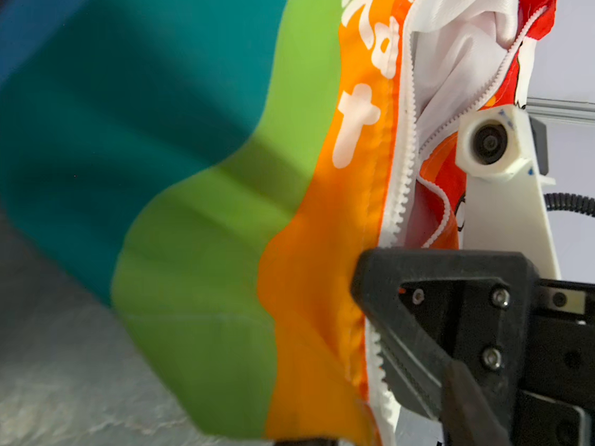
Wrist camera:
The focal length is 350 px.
Query: Work out how far the spot at pixel (584, 174) is from the camera's viewpoint.
Result: Somewhere near 25.8 in.
Query: Which is the more distant of the spot at pixel (369, 192) and the spot at pixel (21, 436)?
Result: That's the spot at pixel (369, 192).
Query: What's the depth to the spot at pixel (1, 175)?
Result: Its depth is about 3.3 in.
